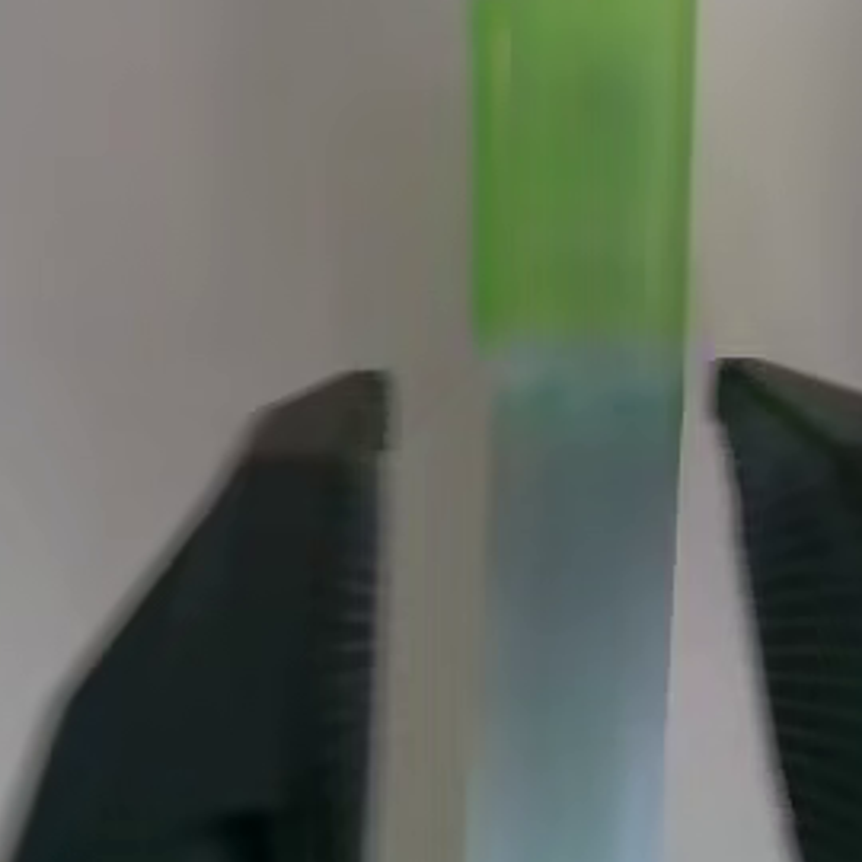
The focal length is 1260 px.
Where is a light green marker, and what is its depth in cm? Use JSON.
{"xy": [582, 119], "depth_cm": 9.9}
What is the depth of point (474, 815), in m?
0.103
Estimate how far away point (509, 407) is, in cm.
10.4
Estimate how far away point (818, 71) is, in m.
0.120
